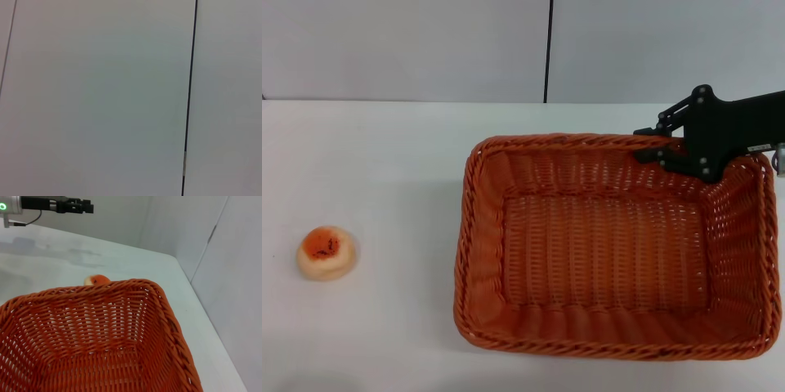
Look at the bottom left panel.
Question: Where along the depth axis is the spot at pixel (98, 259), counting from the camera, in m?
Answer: about 0.721 m

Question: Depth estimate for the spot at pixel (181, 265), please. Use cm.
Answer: about 81.6 cm

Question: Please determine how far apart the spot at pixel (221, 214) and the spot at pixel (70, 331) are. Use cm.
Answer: about 45.8 cm

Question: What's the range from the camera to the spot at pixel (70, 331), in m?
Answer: about 0.373 m

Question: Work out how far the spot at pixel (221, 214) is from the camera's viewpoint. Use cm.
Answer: about 60.4 cm

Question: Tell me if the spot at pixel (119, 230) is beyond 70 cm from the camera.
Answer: yes

